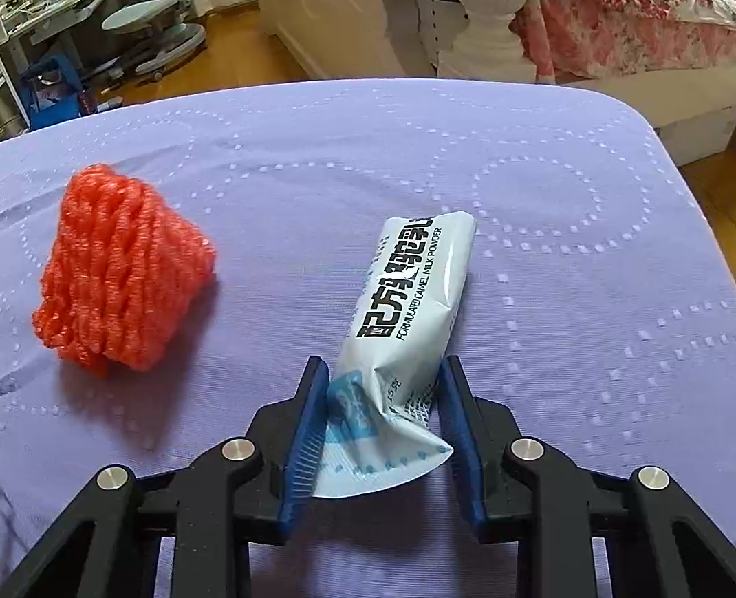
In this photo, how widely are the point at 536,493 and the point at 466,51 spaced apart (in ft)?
1.747

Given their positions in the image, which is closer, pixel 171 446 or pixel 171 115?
pixel 171 446

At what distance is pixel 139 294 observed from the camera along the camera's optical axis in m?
0.108

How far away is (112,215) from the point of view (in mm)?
106

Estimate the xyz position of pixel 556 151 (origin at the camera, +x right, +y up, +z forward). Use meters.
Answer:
(0.092, 0.071, 0.183)

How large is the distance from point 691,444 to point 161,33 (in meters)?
2.599

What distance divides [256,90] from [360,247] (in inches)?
6.51

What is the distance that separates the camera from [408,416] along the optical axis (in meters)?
0.103

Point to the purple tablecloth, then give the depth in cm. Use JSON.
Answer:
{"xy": [556, 248], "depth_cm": 15.0}

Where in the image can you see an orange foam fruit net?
[123, 279]

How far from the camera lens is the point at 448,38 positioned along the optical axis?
23.33 inches

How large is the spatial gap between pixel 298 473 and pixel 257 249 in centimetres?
10.7

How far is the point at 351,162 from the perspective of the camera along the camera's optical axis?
0.193 meters

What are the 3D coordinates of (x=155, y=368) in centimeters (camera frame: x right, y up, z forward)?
(-7.8, -2.6, 14.0)

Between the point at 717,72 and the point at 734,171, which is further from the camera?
the point at 734,171

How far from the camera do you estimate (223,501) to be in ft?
0.212

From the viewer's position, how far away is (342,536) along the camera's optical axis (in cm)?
10.4

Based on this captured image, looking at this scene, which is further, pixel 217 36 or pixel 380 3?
pixel 217 36

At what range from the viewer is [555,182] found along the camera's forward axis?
0.560 feet
